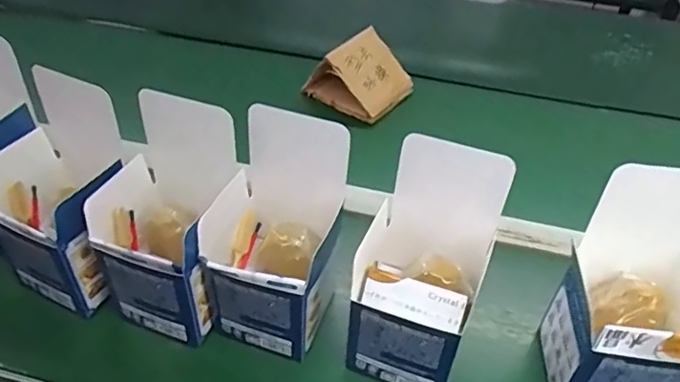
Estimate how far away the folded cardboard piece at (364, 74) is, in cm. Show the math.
Edges: (302, 92), (378, 34)
Physical size ≈ 12.6 cm
Size in pixels = √((378 - 302)² + (92 - 34)²) = 96 px
Focal length ≈ 560 px
Distance = focal length · physical size / size in pixels = 560 · 12.6 / 96 = 73.5 cm
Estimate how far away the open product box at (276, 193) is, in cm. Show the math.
Edges: (302, 113), (245, 342)
Physical size ≈ 18.5 cm
Size in pixels = √((302 - 245)² + (342 - 113)²) = 236 px
Distance = focal length · physical size / size in pixels = 560 · 18.5 / 236 = 43.9 cm
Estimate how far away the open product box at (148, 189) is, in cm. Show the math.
Edges: (177, 95), (138, 324)
Physical size ≈ 18.8 cm
Size in pixels = √((177 - 138)² + (324 - 95)²) = 232 px
Distance = focal length · physical size / size in pixels = 560 · 18.8 / 232 = 45.4 cm
